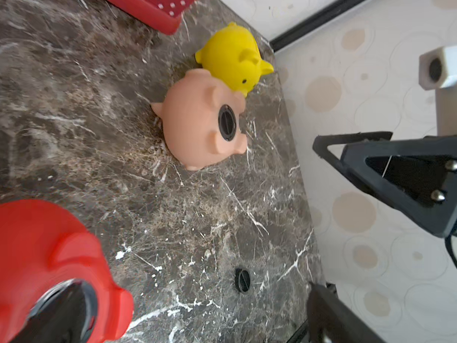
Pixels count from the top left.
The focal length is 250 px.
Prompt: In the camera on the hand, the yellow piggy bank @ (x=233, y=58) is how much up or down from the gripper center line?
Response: 1.5 inches up

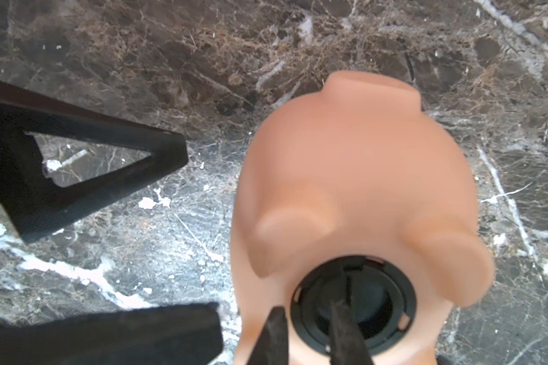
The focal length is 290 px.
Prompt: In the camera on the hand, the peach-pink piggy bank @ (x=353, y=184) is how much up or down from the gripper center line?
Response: 1.6 inches up

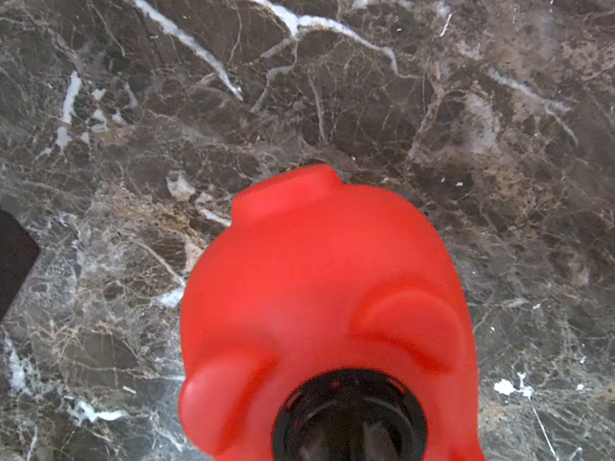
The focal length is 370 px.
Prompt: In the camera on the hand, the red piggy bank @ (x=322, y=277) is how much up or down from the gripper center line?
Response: 1.4 inches up

